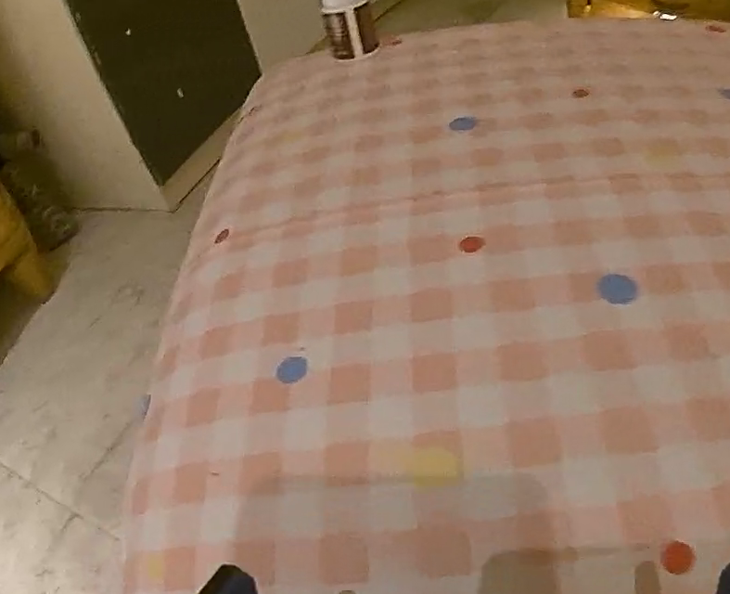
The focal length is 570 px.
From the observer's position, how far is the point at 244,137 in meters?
0.352

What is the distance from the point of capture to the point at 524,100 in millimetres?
294

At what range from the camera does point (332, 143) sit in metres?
0.304

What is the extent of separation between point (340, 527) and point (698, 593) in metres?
0.105

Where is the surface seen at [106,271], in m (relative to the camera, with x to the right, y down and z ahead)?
(-0.515, -0.071, 1.057)

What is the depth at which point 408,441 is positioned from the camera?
0.564 ft

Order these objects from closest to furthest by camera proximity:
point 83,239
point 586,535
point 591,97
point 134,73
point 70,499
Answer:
point 586,535
point 591,97
point 70,499
point 134,73
point 83,239

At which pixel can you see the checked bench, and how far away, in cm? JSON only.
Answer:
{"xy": [582, 346], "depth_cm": 17.9}

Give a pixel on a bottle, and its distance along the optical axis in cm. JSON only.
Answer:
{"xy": [345, 7], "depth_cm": 34.7}

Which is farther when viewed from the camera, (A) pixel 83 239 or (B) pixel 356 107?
(A) pixel 83 239

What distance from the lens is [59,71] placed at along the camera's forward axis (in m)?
0.895

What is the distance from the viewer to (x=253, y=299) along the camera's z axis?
0.773 ft

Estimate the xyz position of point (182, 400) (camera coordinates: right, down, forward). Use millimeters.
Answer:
(-72, 37, 214)

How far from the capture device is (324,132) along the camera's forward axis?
12.43 inches

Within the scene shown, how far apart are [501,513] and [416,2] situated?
71.90 inches

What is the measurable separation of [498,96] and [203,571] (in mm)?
273

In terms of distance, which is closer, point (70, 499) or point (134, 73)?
point (70, 499)

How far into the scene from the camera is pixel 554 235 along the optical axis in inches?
8.57

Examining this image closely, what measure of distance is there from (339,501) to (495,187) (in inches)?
5.94
